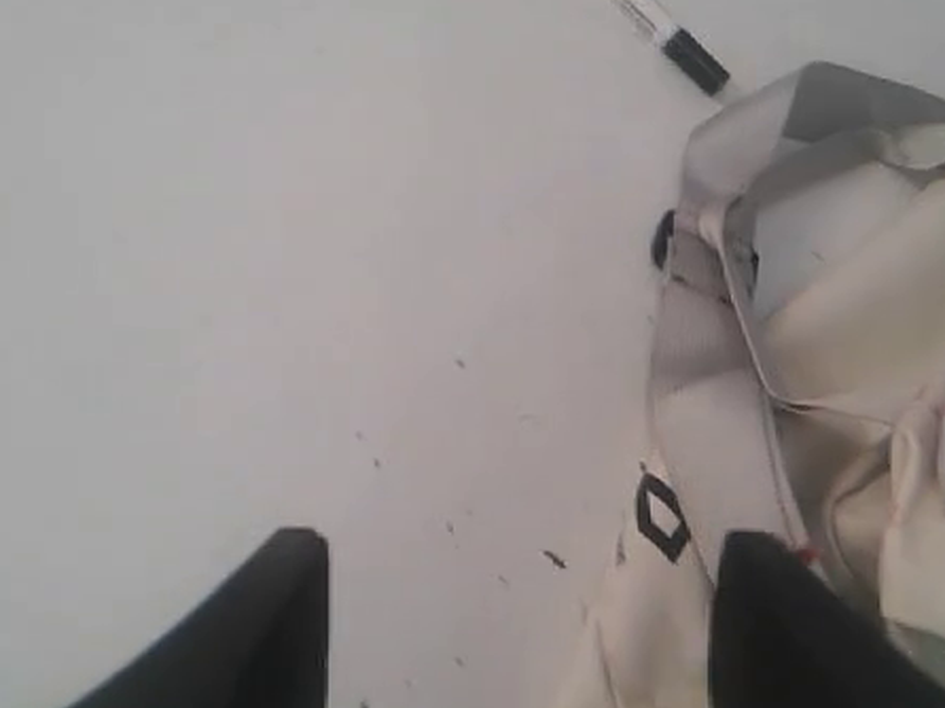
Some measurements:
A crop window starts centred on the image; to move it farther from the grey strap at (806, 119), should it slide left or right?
left

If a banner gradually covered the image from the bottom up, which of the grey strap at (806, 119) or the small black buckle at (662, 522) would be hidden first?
the small black buckle

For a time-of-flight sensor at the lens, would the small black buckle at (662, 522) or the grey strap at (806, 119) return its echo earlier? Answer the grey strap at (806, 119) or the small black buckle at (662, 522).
the small black buckle

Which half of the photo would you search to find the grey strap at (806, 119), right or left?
right

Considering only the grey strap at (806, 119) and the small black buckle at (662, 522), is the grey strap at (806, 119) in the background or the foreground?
the background

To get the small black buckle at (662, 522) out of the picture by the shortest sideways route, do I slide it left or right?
right

